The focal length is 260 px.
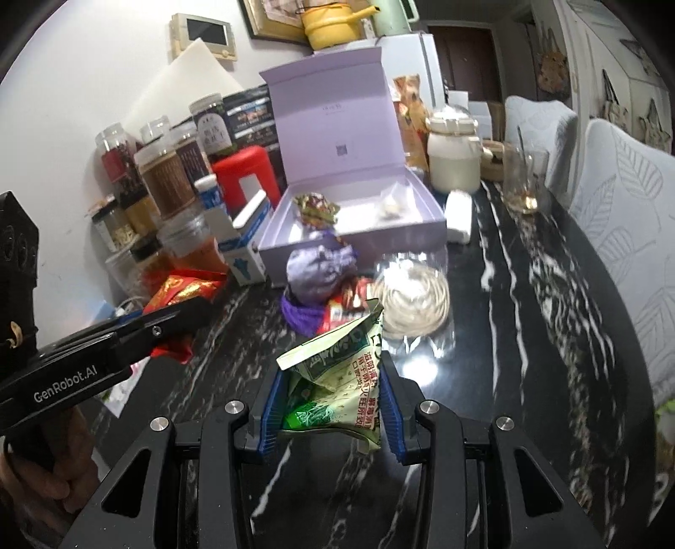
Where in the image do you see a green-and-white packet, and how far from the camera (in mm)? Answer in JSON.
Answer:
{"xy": [337, 380], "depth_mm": 100}

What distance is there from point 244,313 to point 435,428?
276mm

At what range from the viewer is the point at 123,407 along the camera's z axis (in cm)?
22.2

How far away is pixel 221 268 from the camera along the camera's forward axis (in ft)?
1.127

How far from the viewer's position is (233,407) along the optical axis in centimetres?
7.3

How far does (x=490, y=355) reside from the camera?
19.0 cm

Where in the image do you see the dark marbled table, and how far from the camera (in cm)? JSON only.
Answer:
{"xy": [527, 338], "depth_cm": 18.9}

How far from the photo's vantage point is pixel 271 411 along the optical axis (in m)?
0.076

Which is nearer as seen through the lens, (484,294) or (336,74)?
(484,294)

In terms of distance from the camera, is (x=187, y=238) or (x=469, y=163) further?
(x=469, y=163)

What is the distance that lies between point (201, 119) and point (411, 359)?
436mm

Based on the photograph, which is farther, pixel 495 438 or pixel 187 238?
pixel 187 238

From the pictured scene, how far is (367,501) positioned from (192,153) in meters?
0.434

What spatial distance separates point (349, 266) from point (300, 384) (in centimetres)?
17.5

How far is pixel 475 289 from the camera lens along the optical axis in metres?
0.250

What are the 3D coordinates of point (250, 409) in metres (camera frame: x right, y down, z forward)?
(-0.026, 0.039, 0.074)

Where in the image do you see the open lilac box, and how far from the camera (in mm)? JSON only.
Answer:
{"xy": [349, 202], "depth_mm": 458}

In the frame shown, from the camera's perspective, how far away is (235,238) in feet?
0.970

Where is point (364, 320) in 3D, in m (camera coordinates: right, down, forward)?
(0.014, 0.014, 0.111)

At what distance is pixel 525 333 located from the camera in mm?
194
